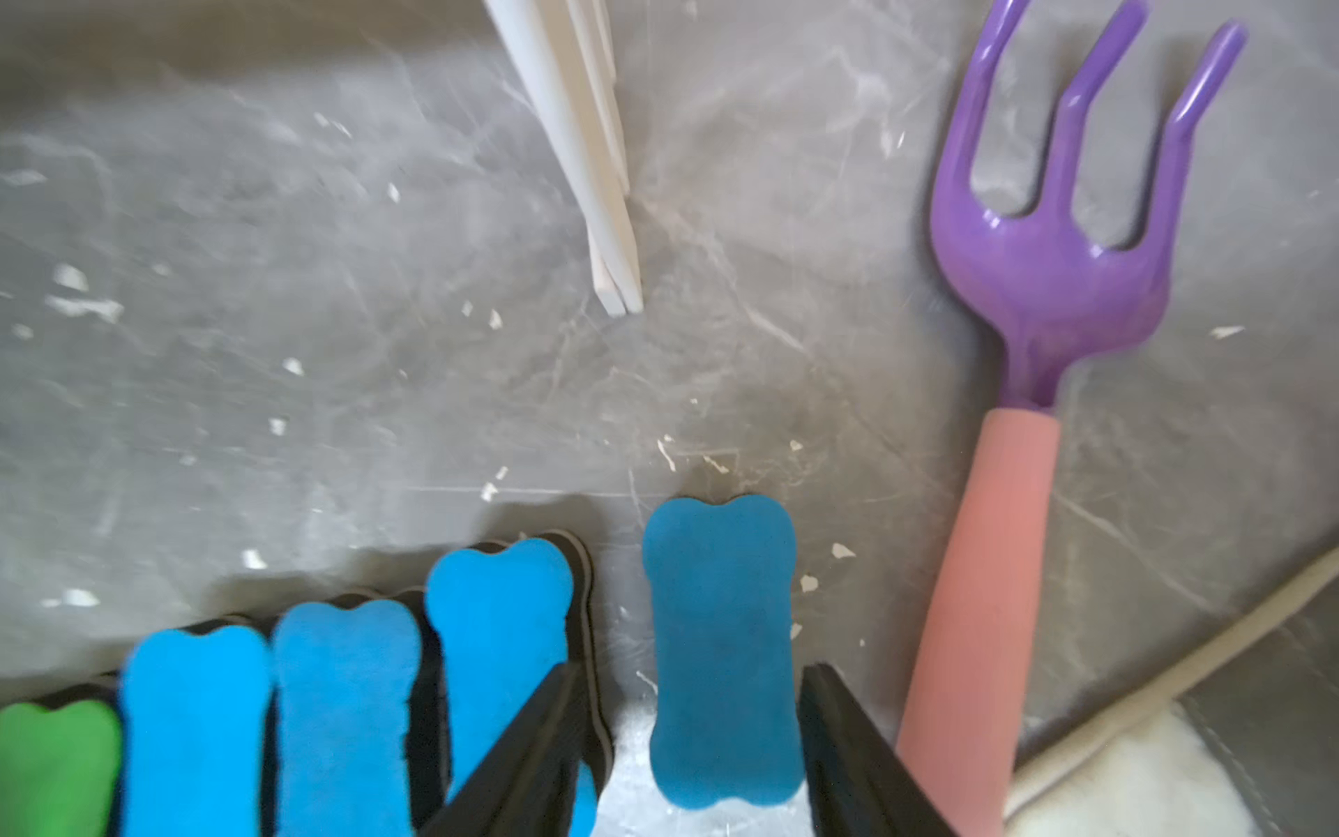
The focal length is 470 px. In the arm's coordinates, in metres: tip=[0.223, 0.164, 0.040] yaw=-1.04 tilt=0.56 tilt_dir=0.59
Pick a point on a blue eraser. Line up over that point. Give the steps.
Blue eraser: pixel (718, 553)
Going straight down, the gripper lands at: (689, 652)
Offset right in the picture ≈ 0.007 m
Offset up in the picture ≈ 0.022 m
Picture right, in the arm's axes = (cos(yaw), sin(yaw)) = (cos(-1.04), sin(-1.04)) = (0.506, -0.862)
Picture up, in the arm's axes = (-sin(yaw), cos(yaw)) = (0.862, 0.506)
Move = offset right × picture right + offset up × picture up = 0.007 × (0.506, -0.862) + 0.022 × (0.862, 0.506) = (0.023, 0.005) m
Target = tip + move = (0.223, 0.164) + (0.023, 0.005) = (0.246, 0.169) m
Distance to move = √(0.023² + 0.005²) = 0.024 m
Lined up before moving (within 0.02 m)? 0.024 ≥ 0.02, so no
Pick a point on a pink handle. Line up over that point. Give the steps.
Pink handle: pixel (969, 678)
Going straight down, the gripper lands at: (689, 652)
Offset right in the picture ≈ 0.070 m
Offset up in the picture ≈ -0.006 m
Picture right, in the arm's axes = (cos(yaw), sin(yaw)) = (cos(-1.04), sin(-1.04)) = (0.506, -0.862)
Picture up, in the arm's axes = (-sin(yaw), cos(yaw)) = (0.862, 0.506)
Move = offset right × picture right + offset up × picture up = 0.070 × (0.506, -0.862) + (-0.006) × (0.862, 0.506) = (0.030, -0.063) m
Target = tip + move = (0.223, 0.164) + (0.030, -0.063) = (0.253, 0.101) m
Distance to move = √(0.030² + (-0.063)²) = 0.070 m
Lined up before moving (within 0.02 m)? 0.070 ≥ 0.02, so no
